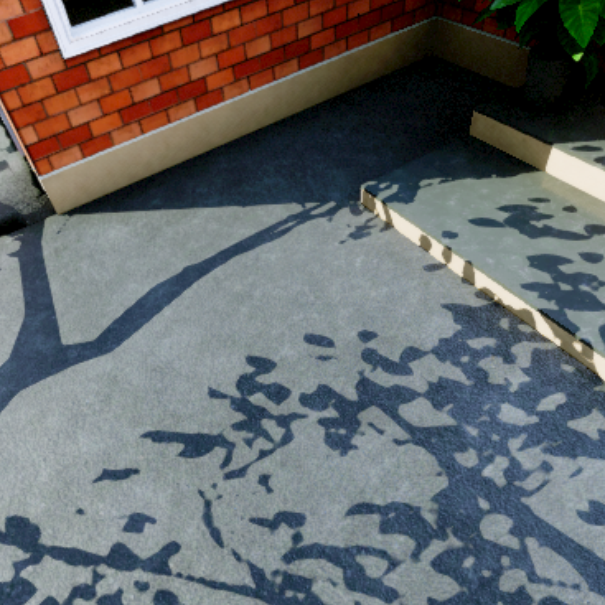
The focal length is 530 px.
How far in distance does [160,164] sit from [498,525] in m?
3.71

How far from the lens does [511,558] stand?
2.20m

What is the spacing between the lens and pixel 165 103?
4.27 meters

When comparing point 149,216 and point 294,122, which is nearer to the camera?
point 149,216

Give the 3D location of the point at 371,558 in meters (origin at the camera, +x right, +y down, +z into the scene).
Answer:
(0.29, 1.11, 2.22)

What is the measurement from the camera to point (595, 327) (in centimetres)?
288

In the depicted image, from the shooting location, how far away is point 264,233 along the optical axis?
3.86 meters

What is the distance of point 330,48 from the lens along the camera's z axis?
16.1ft

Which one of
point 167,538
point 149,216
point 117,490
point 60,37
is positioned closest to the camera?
point 167,538

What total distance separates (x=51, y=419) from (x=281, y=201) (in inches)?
90.1

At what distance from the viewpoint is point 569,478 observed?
2.45m

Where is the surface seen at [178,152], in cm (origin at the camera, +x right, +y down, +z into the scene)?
(-107, -125, 457)

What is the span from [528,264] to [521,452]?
1.18 meters

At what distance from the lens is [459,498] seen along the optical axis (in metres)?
2.40

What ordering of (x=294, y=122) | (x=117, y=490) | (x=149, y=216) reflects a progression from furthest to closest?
(x=294, y=122) > (x=149, y=216) > (x=117, y=490)

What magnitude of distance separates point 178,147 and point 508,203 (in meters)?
2.62

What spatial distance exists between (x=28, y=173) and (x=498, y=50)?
4.09 m

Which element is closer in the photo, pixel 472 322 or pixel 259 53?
pixel 472 322

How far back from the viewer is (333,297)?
3.36m

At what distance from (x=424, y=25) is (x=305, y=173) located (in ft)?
7.03

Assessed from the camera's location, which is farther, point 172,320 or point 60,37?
point 60,37

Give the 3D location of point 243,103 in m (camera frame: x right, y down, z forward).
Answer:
(-0.53, -1.67, 4.68)

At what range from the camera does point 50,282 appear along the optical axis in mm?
3638
